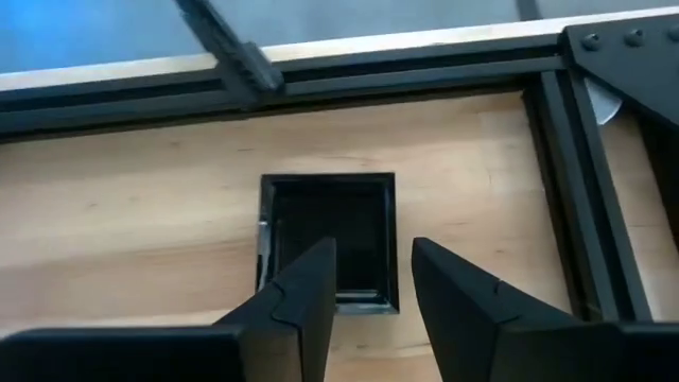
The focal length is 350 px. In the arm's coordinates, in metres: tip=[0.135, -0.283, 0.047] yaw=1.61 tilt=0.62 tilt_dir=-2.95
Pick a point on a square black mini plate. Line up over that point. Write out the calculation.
Square black mini plate: at (330, 229)
Spot straight below the gripper: (380, 258)
Error right in the picture ≈ -0.024 m
Error up in the picture ≈ 0.013 m
Picture right, in the arm's axes = (cos(yaw), sin(yaw)) = (cos(1.61), sin(1.61)) = (-0.039, 0.999)
Picture up, in the arm's axes = (-sin(yaw), cos(yaw)) = (-0.999, -0.039)
Move = error right × picture right + error up × picture up = -0.024 × (-0.039, 0.999) + 0.013 × (-0.999, -0.039) = (-0.012, -0.024) m
Goal = tip + move = (0.135, -0.283) + (-0.012, -0.024) = (0.123, -0.307) m
Length of the move = √((-0.012)² + (-0.024)²) = 0.027 m
Lined up before the move (within 0.02 m)? 0.027 ≥ 0.02, so no
